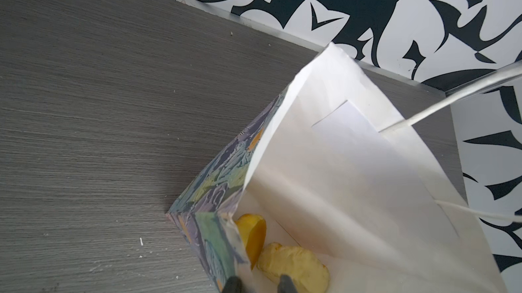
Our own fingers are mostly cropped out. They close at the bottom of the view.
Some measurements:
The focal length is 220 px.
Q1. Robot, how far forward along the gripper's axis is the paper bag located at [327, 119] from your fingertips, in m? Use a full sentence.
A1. The paper bag located at [327, 119] lies ahead of the gripper tips, along the gripper axis, by 0.10 metres.

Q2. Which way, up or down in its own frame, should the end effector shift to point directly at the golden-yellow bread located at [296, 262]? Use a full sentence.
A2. For pointing at the golden-yellow bread located at [296, 262], the required vertical shift in the gripper's frame is down.

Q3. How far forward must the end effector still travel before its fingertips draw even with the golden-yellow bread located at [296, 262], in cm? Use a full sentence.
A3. Along the tool axis, the golden-yellow bread located at [296, 262] sits beyond the tool tip by 11 centimetres.

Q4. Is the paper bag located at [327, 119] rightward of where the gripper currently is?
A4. Yes

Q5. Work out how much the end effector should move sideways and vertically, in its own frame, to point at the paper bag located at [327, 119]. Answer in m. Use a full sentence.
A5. To center the paper bag located at [327, 119] on the tool axis, the gripper moves 0.06 metres right and 0.04 metres up.

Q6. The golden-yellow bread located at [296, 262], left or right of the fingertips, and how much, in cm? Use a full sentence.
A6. I need to move sideways to line up with the golden-yellow bread located at [296, 262], and the move is 5 centimetres right.

